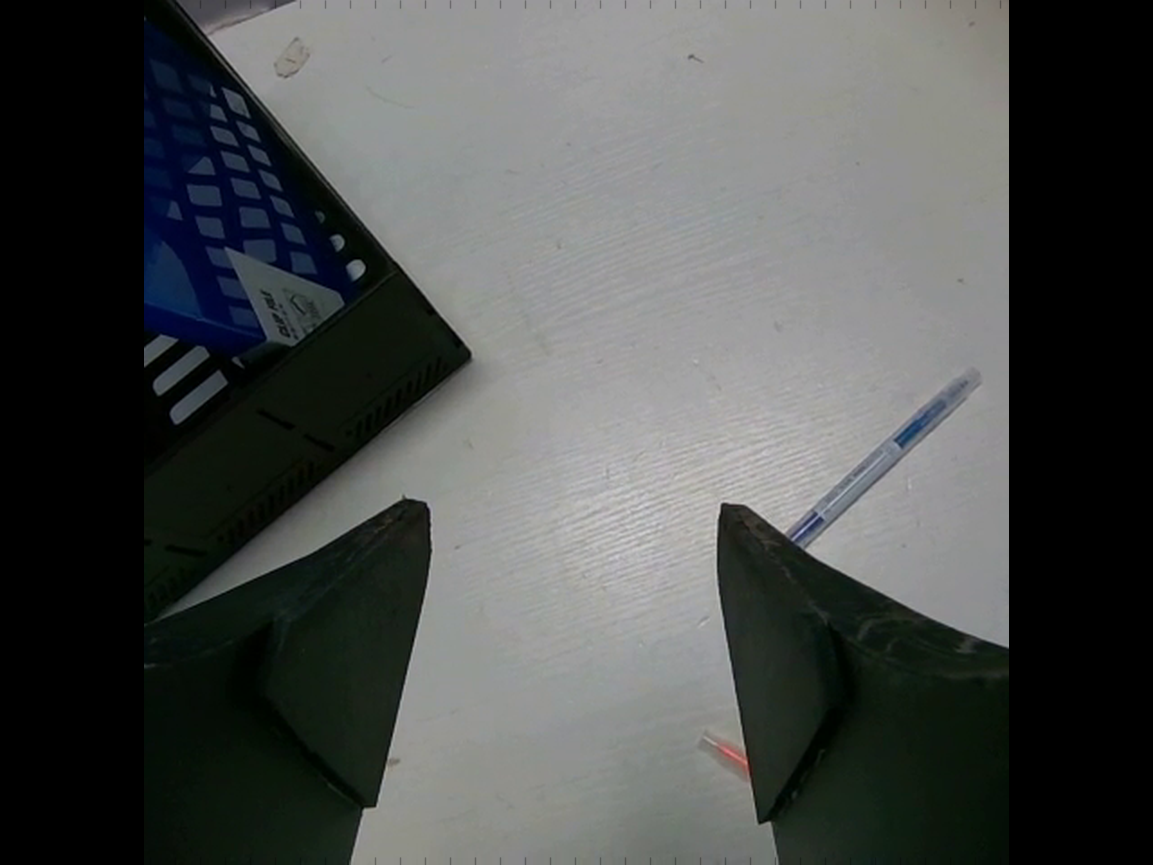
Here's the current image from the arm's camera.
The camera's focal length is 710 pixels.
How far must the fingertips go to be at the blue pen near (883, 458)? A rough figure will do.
0.22 meters
